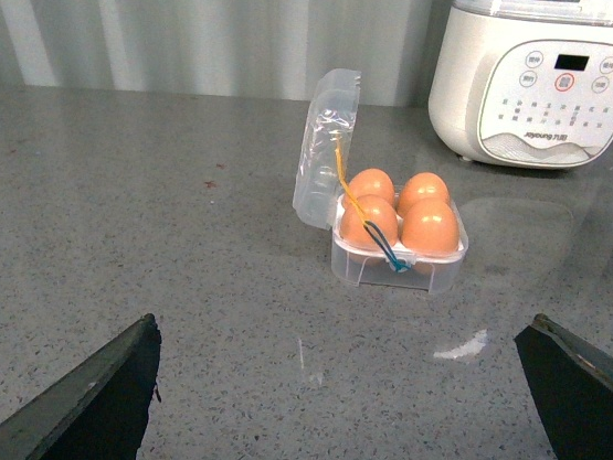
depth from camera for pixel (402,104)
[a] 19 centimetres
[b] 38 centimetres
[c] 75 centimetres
c
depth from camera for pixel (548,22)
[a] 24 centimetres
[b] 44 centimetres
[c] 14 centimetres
b
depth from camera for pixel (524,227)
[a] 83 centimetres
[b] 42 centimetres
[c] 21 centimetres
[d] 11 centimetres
b
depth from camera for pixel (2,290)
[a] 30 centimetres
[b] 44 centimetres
a
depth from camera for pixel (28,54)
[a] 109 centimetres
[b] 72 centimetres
b
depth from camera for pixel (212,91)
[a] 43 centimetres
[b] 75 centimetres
b
